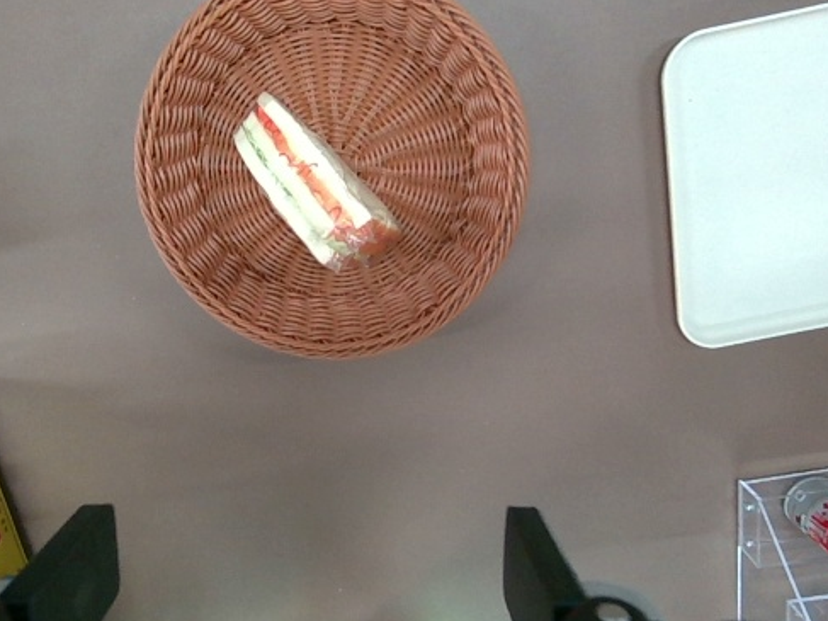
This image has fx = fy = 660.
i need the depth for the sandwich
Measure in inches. Roughly 17.5 inches
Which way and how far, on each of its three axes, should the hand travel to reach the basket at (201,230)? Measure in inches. Left 4.7 inches, up 2.0 inches, forward 15.1 inches
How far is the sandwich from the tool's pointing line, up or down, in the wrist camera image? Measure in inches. Up 2.9 inches
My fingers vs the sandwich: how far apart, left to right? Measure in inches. Left 0.8 inches
